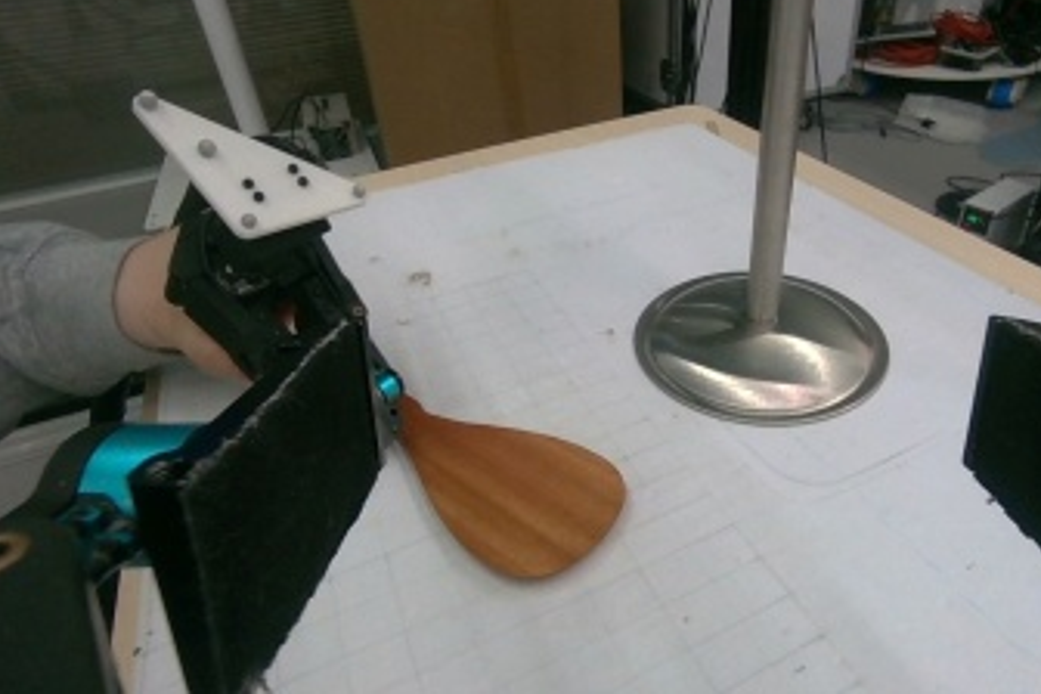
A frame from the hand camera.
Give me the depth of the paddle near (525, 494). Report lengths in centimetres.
~30.2 centimetres

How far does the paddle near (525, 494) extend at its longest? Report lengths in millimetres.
~92 millimetres

